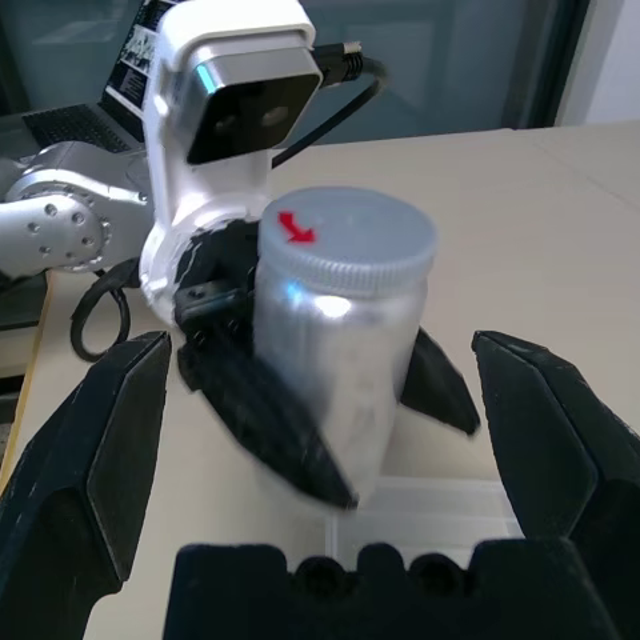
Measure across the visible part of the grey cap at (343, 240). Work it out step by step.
Real span: about 4.8 cm
Edges: (260, 234), (434, 248)
Apparent span = sqrt((434 - 260)^2 + (248 - 234)^2) = 175 px
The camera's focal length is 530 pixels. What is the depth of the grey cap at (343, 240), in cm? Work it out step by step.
Distance = focal length * real span / apparent span = 530 * 4.8 / 175 = 14.5 cm
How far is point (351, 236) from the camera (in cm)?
14.4
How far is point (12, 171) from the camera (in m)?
0.255
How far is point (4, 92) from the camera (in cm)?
116.4
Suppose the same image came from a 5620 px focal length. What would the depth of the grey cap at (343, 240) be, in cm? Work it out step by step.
Distance = focal length * real span / apparent span = 5620 * 4.8 / 175 = 154.1 cm
